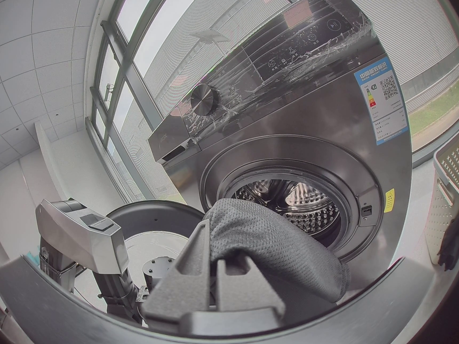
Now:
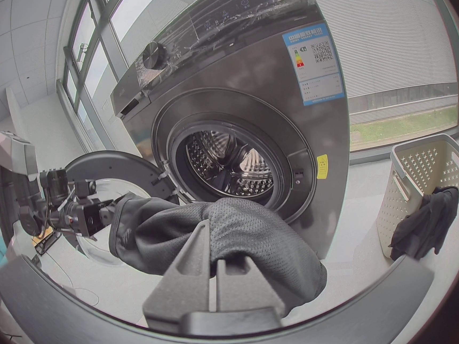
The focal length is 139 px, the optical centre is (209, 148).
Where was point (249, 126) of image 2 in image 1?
[319, 171]
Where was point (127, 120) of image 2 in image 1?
[170, 166]
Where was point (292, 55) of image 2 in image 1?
[365, 95]
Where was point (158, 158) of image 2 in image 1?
[206, 204]
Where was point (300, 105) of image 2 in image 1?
[373, 145]
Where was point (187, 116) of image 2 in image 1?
[246, 164]
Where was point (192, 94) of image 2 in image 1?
[255, 142]
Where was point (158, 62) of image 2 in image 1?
[212, 108]
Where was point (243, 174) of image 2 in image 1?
[290, 208]
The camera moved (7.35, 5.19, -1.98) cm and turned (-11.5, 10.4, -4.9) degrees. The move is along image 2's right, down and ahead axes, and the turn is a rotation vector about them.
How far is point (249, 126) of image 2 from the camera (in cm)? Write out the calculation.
Match in image 1: (319, 171)
Lens distortion: too large to triangulate
Estimated depth ≈ 25.5 cm
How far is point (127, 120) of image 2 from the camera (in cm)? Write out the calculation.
Match in image 1: (170, 166)
Lens distortion: too large to triangulate
Estimated depth ≈ 42.0 cm
